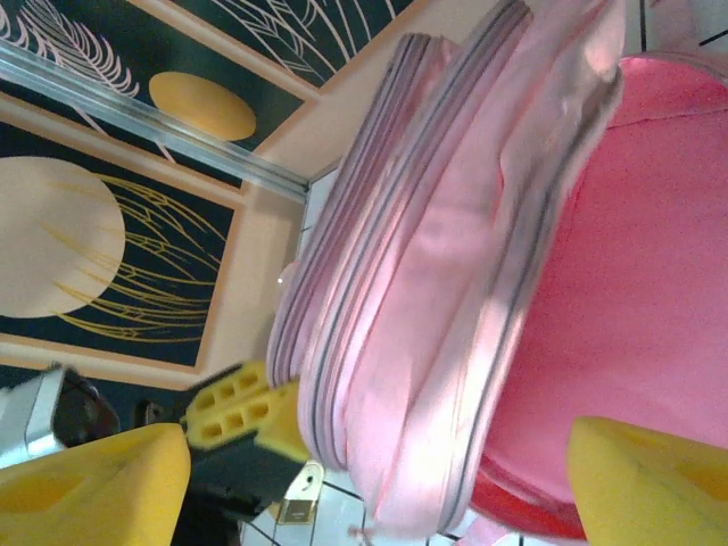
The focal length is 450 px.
> Which is closest to the camera between the surface at (104,445) and the surface at (429,512)? Use a full sentence.
Depth-wise, of the surface at (104,445) and the surface at (429,512), the nearer is the surface at (104,445).
> Estimate the distance between the camera and the surface at (221,290). Use a full sentence.
The surface at (221,290) has a depth from the camera of 838 millimeters.
> Identify whichever of the surface at (504,118) and the surface at (325,424) lies farther from the camera. Use a full sentence.
Comparing the surface at (504,118) with the surface at (325,424), the object at greater depth is the surface at (325,424).
